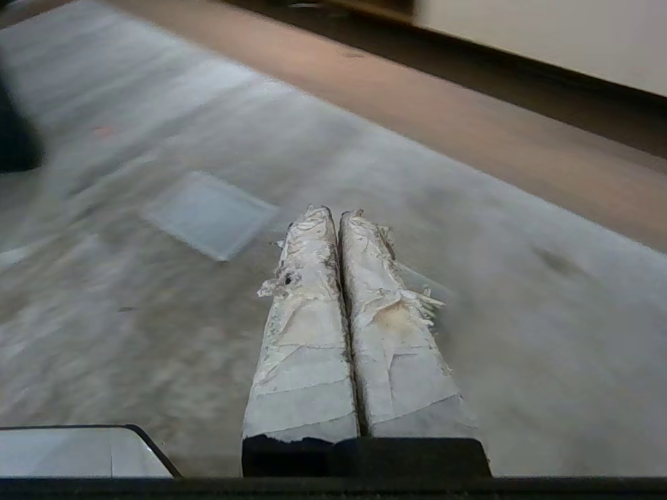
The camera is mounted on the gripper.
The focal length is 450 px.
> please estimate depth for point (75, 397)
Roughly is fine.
74 centimetres, roughly.
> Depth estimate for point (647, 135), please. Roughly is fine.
About 118 centimetres from the camera.
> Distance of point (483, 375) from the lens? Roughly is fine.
It's 77 centimetres away.
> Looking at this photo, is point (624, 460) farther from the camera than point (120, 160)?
no
